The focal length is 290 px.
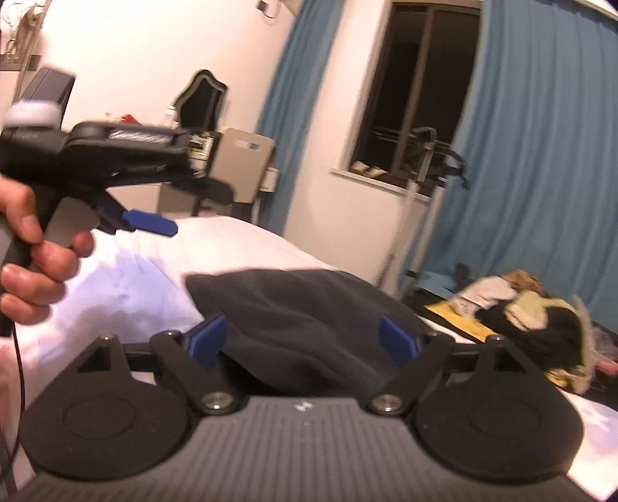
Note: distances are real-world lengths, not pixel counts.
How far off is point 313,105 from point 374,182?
0.719m

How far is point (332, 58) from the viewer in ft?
5.626

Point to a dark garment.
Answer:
(301,321)

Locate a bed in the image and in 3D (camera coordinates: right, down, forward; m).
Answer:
[270, 247], at (-0.080, -0.009, 0.648)

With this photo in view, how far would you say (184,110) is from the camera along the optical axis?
1470 mm

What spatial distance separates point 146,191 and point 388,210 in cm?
129.8

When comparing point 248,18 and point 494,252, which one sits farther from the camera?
point 248,18

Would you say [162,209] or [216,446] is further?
[162,209]

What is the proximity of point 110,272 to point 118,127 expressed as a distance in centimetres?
33.5

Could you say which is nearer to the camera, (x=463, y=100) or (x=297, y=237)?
(x=463, y=100)

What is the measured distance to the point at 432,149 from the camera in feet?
3.597

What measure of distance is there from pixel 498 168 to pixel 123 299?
156.1 centimetres

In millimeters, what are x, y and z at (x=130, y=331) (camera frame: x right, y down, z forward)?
(-205, 93, 283)

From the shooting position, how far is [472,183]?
125.4 centimetres

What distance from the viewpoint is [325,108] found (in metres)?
1.800

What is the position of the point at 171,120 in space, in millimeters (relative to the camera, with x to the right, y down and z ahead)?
(-669, -654, 1215)

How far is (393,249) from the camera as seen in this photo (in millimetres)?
1337

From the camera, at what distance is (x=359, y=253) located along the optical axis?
5.680 ft

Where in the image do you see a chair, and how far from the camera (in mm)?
(243, 166), 1280 mm

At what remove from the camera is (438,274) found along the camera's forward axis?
4.407ft
